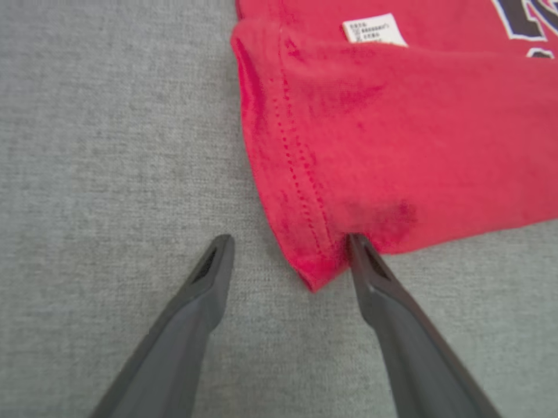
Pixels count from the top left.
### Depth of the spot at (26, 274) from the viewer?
8.5 cm

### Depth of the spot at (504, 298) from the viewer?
10.9 cm

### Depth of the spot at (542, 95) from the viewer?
12.2 cm

